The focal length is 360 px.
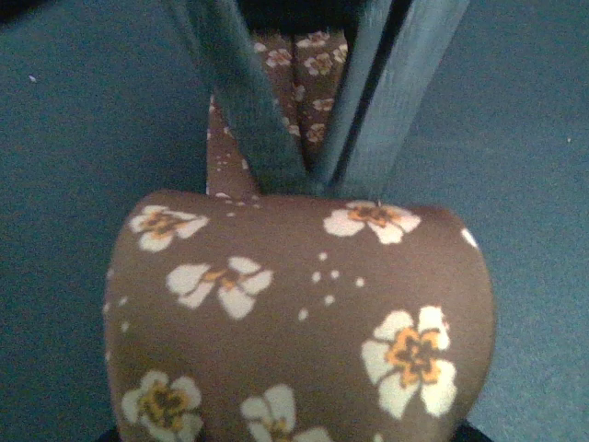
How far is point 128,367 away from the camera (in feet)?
0.14

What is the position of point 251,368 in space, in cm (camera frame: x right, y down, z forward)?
(-0.5, 1.6, 4.1)

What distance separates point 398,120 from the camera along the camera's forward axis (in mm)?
71

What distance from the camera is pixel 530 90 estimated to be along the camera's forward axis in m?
0.14

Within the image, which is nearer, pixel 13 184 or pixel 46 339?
pixel 46 339

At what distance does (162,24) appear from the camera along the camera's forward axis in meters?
0.17

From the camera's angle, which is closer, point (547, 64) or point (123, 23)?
point (547, 64)

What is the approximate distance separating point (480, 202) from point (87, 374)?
0.13 m

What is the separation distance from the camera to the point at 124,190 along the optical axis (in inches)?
5.13

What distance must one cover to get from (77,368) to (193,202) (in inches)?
3.17

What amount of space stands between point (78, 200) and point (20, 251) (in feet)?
0.08

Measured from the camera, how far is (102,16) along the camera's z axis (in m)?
0.18

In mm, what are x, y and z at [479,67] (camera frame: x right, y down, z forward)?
(75, -65, 147)

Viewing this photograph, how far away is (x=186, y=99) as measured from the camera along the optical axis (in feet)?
0.49

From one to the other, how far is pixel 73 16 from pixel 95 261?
0.14 meters

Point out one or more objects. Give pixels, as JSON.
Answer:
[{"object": "flat strip", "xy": [307, 55]}, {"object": "roll", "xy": [294, 313]}]

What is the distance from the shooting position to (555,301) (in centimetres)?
10.3

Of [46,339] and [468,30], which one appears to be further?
[468,30]
